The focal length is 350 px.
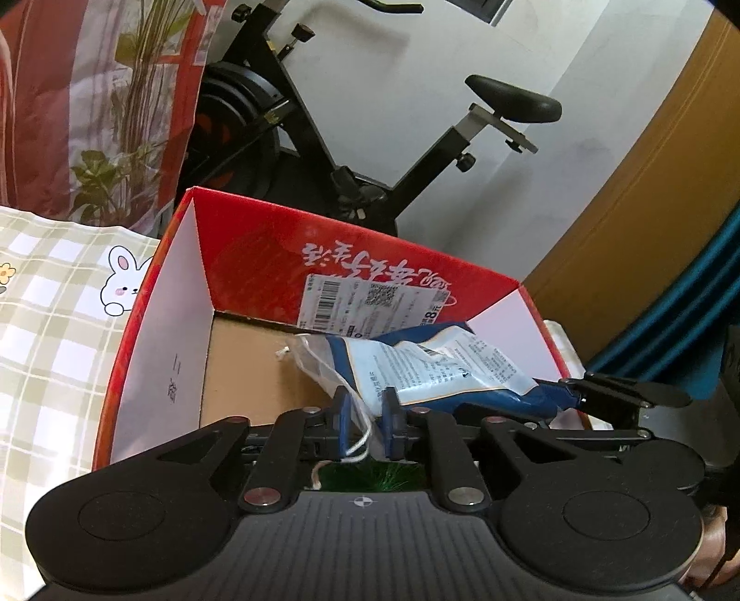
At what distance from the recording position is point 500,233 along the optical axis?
3.089 feet

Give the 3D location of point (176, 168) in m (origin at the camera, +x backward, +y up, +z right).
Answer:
(-0.717, 0.360, -0.467)

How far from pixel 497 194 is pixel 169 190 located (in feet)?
3.183

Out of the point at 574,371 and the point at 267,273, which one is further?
the point at 574,371

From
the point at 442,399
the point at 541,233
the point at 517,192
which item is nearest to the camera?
the point at 442,399

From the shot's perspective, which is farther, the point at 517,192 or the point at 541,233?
the point at 517,192

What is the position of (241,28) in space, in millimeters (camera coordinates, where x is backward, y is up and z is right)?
(-589, 698, -299)

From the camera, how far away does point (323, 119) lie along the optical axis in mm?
985

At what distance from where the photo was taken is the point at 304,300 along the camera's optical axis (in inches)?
11.20

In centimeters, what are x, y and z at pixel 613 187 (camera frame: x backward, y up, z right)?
(-49.7, 23.8, 47.4)

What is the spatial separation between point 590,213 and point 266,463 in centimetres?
70.7

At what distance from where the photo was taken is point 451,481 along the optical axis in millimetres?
64

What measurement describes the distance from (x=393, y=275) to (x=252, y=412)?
0.157 meters

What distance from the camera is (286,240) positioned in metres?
0.240

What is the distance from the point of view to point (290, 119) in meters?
0.761

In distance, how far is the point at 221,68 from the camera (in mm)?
642

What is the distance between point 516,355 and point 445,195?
97.1 cm

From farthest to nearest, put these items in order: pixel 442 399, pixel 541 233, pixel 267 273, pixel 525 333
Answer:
pixel 541 233
pixel 525 333
pixel 267 273
pixel 442 399

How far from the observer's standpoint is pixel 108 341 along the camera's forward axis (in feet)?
0.747

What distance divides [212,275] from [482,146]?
1045 mm

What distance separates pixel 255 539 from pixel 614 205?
0.700m

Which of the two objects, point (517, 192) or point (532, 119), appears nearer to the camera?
point (532, 119)

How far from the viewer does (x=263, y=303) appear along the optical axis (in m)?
0.280
